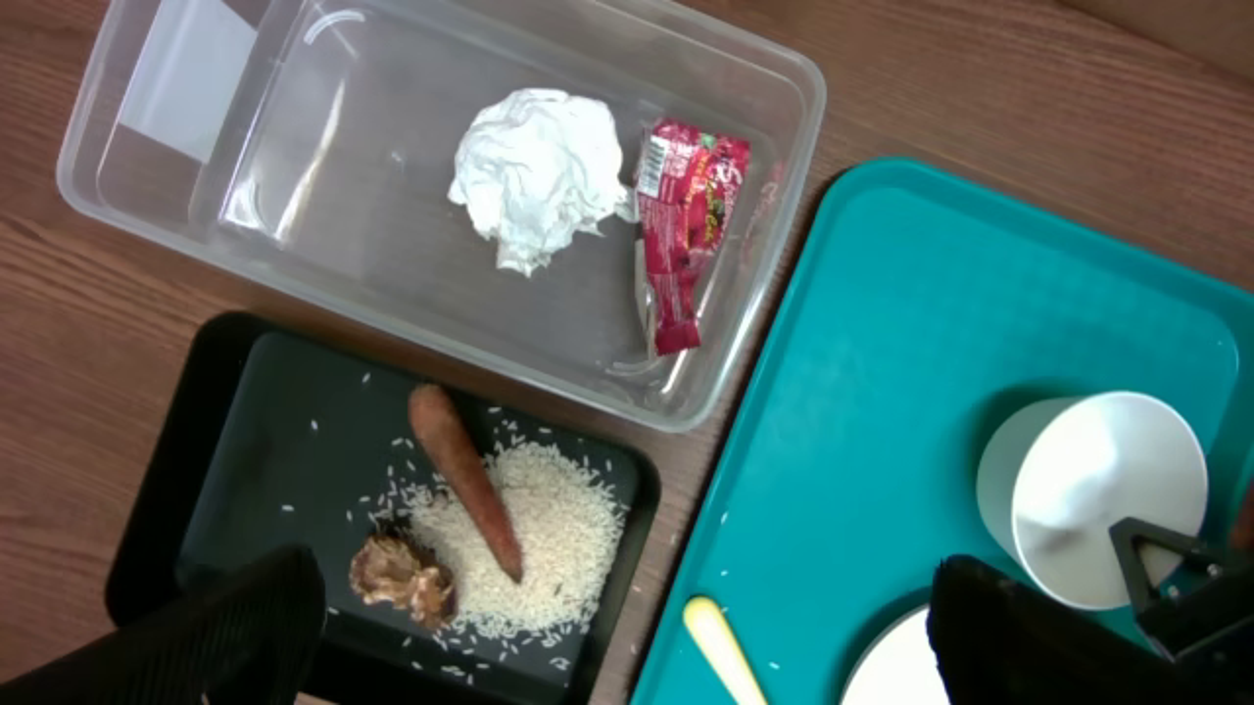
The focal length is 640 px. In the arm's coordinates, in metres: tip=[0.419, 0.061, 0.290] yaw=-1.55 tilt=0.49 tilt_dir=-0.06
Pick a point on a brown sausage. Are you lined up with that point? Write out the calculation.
Brown sausage: pixel (434, 414)
Where the gripper would land: (606, 424)
Gap right in the picture ≈ -0.098 m
Gap up in the picture ≈ 0.007 m
Picture right, in the arm's axes = (cos(yaw), sin(yaw)) = (cos(-1.55), sin(-1.55)) = (0.021, -1.000)
Picture up, in the arm's axes = (-sin(yaw), cos(yaw)) = (1.000, 0.021)
Move = gap right × picture right + gap up × picture up = -0.098 × (0.021, -1.000) + 0.007 × (1.000, 0.021) = (0.005, 0.098) m
Target = tip + move = (0.419, 0.061) + (0.005, 0.098) = (0.424, 0.159) m
Length of the move = √(0.005² + 0.098²) = 0.098 m
Lined up (within 0.02 m)? 0.098 ≥ 0.02, so no
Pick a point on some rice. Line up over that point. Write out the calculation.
Rice: pixel (563, 510)
Where the gripper would land: (606, 424)
Gap right in the picture ≈ -0.025 m
Gap up in the picture ≈ -0.051 m
Picture right, in the arm's axes = (cos(yaw), sin(yaw)) = (cos(-1.55), sin(-1.55)) = (0.021, -1.000)
Picture up, in the arm's axes = (-sin(yaw), cos(yaw)) = (1.000, 0.021)
Move = gap right × picture right + gap up × picture up = -0.025 × (0.021, -1.000) + (-0.051) × (1.000, 0.021) = (-0.052, 0.024) m
Target = tip + move = (0.419, 0.061) + (-0.052, 0.024) = (0.367, 0.085) m
Length of the move = √((-0.052)² + 0.024²) = 0.057 m
Lined up to begin with (within 0.02 m)? 0.057 ≥ 0.02, so no
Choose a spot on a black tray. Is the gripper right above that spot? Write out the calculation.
Black tray: pixel (245, 461)
Where the gripper would land: (606, 424)
Gap right in the picture ≈ -0.218 m
Gap up in the picture ≈ -0.025 m
Picture right, in the arm's axes = (cos(yaw), sin(yaw)) = (cos(-1.55), sin(-1.55)) = (0.021, -1.000)
Picture up, in the arm's axes = (-sin(yaw), cos(yaw)) = (1.000, 0.021)
Move = gap right × picture right + gap up × picture up = -0.218 × (0.021, -1.000) + (-0.025) × (1.000, 0.021) = (-0.030, 0.217) m
Target = tip + move = (0.419, 0.061) + (-0.030, 0.217) = (0.389, 0.278) m
Length of the move = √((-0.030)² + 0.217²) = 0.219 m
Lined up (within 0.02 m)? 0.219 ≥ 0.02, so no
